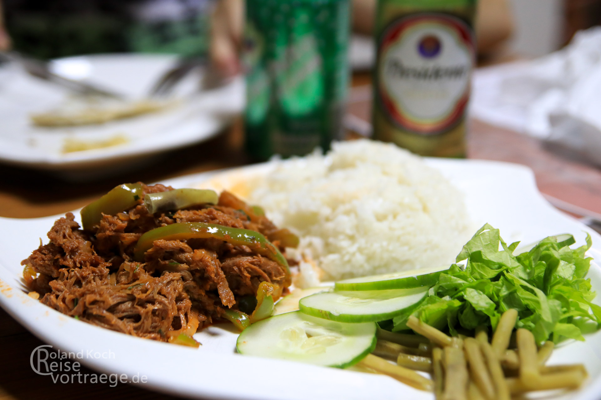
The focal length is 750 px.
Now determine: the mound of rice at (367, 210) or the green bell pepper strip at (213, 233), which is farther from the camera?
The mound of rice.
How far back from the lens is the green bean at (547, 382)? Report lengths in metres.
Approximately 0.247 metres.
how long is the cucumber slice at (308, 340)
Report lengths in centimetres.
Approximately 5.3 centimetres.
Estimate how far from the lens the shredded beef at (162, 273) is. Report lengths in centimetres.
Approximately 30.2 centimetres.
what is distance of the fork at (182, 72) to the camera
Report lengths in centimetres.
Approximately 62.7 centimetres.
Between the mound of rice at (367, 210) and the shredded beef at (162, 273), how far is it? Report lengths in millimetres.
Approximately 109 millimetres.
